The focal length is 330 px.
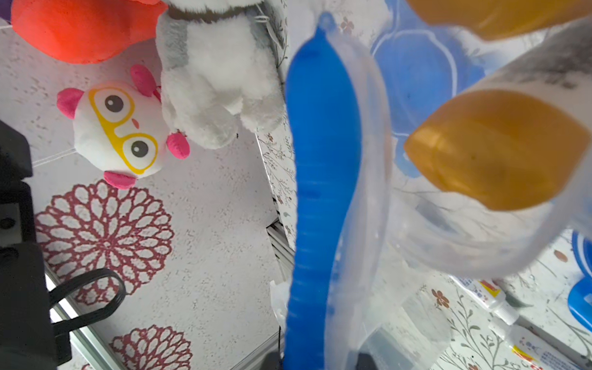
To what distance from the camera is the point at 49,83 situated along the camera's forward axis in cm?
45.9

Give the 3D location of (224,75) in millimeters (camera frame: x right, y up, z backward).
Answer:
(-74, 109, -355)

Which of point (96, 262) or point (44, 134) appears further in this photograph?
point (96, 262)

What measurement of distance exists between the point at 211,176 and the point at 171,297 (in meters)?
0.24

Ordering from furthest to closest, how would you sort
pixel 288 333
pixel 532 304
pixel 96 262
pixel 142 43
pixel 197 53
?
pixel 96 262
pixel 142 43
pixel 197 53
pixel 532 304
pixel 288 333

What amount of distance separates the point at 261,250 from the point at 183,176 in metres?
0.25

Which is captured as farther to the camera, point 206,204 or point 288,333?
point 206,204

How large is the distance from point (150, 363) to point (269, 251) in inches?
12.34

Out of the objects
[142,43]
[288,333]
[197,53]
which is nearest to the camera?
[288,333]

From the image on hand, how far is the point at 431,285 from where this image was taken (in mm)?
317

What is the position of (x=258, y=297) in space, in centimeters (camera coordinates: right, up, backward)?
(-8.8, -25.1, -79.2)

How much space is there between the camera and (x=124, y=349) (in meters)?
0.64

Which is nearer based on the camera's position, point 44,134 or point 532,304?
point 532,304

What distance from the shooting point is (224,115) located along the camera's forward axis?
36.8 centimetres

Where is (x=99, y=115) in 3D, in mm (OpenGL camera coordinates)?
(-246, 82, -431)

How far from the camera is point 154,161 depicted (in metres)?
0.47

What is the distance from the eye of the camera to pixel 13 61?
0.44 meters

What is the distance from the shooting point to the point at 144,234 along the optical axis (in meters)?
0.60

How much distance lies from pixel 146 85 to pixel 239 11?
199 millimetres

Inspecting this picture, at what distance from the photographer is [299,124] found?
7.9cm

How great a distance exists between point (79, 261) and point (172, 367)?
30.2 centimetres

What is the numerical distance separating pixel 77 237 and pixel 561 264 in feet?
2.06

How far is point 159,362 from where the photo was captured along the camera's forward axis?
27.19 inches
